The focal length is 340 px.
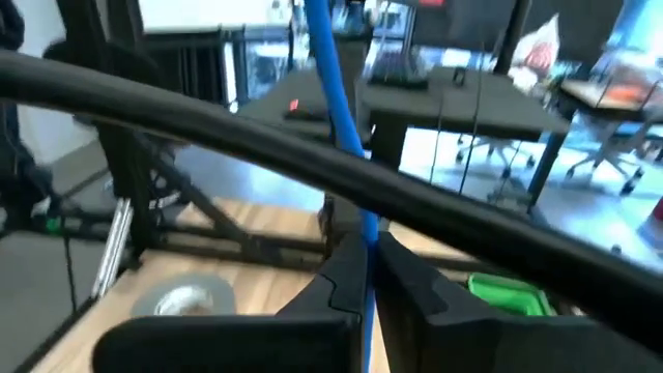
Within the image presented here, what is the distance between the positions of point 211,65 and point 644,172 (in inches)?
146.60

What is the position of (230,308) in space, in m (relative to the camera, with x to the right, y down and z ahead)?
(-0.147, 0.166, 0.456)

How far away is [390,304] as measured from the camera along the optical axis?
78 millimetres

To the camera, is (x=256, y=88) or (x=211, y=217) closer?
(x=211, y=217)

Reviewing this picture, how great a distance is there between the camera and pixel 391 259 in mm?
83

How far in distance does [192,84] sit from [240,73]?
562 mm

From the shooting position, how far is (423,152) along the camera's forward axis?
276.9 cm

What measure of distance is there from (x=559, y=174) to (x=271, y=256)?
288.6 centimetres

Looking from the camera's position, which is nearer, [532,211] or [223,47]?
[532,211]

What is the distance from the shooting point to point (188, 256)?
1.971 feet

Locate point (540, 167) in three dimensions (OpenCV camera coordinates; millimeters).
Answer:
(1363, -133, 2232)

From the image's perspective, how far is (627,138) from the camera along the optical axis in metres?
2.52

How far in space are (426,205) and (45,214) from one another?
0.83 metres

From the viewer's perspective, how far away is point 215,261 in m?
0.60

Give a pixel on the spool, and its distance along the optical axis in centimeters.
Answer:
(184, 299), 47.9 centimeters

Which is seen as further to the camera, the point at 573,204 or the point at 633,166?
the point at 633,166

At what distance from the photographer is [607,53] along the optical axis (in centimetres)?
188.2

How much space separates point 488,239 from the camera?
1.79 inches

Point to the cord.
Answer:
(370,227)
